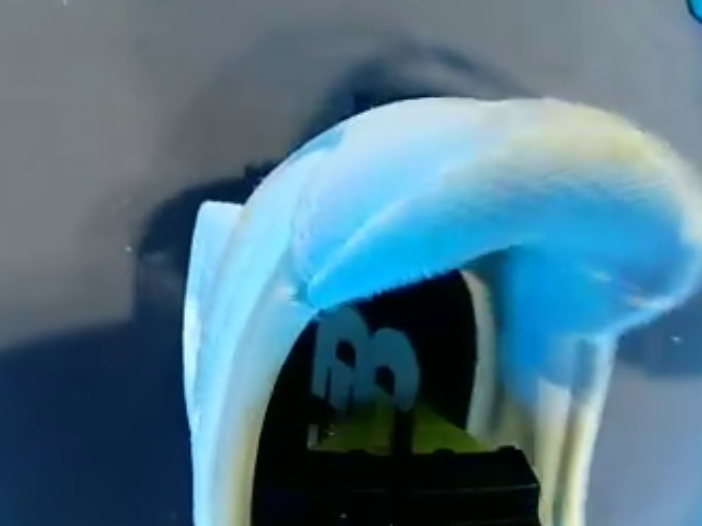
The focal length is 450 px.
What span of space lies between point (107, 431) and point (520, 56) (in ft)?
0.73

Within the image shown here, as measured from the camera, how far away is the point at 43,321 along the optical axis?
0.12 metres

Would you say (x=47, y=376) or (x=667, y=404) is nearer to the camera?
(x=47, y=376)

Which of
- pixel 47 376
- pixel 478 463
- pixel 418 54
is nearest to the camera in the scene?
pixel 478 463

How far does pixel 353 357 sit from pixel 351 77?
0.10m

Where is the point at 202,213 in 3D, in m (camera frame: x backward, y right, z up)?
(-0.133, -0.046, 0.015)

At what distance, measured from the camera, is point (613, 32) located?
19.4cm

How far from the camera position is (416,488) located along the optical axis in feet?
0.25

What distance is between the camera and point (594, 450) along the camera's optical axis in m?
0.18

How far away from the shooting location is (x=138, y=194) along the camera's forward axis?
0.13m

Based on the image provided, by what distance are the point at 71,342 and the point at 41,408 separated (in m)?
0.03

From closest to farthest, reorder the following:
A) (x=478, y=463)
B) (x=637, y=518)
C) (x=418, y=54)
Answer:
(x=478, y=463), (x=418, y=54), (x=637, y=518)

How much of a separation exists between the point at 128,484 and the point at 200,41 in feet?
0.51

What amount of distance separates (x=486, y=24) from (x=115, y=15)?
0.15 metres

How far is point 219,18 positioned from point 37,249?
10.1cm

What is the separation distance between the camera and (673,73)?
0.692 ft

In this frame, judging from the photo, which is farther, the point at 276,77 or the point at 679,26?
the point at 679,26

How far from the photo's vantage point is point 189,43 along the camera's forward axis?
13.4 cm

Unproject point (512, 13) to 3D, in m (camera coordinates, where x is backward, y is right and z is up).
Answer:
(-0.173, 0.072, 0.115)

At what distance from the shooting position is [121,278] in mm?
130

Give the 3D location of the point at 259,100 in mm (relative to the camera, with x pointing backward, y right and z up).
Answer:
(-142, -32, 54)

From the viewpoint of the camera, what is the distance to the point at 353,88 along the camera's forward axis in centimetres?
15.1

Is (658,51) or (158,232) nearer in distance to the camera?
(158,232)
